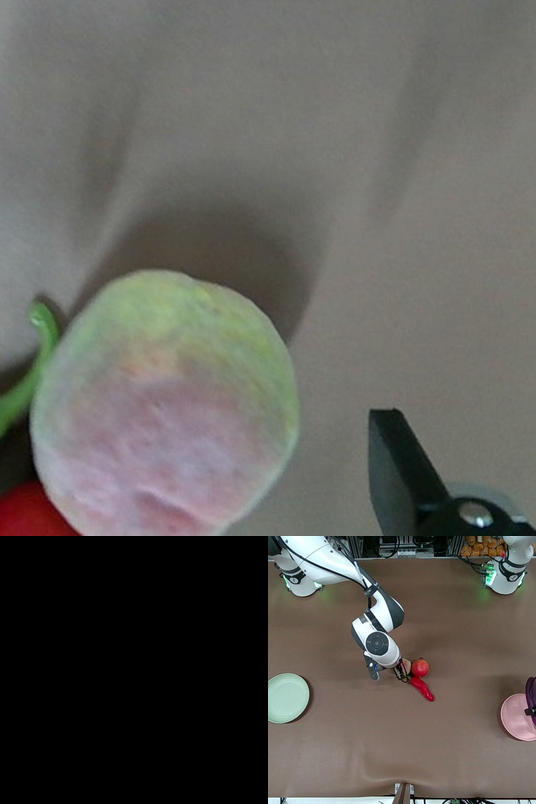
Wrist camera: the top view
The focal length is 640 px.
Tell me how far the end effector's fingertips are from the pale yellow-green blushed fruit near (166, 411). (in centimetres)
1.2 centimetres away.

